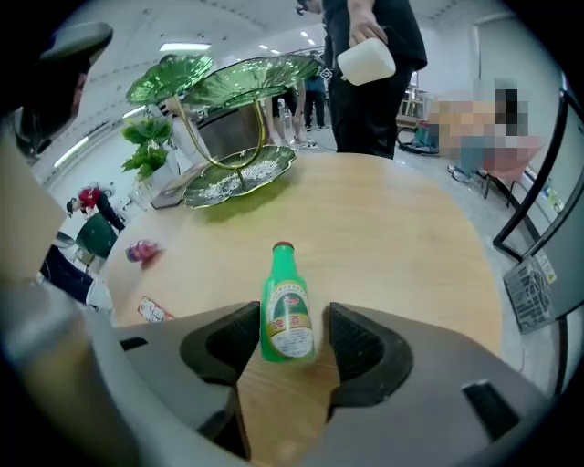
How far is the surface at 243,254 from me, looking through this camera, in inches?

Around 6.3 in

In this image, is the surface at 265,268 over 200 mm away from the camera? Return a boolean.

False

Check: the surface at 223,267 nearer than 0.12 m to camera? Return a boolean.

False

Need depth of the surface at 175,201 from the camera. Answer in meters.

Around 0.303 m

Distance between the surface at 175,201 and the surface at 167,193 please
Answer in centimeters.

Around 6.4 cm

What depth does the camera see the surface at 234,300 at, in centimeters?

Around 12.5 cm

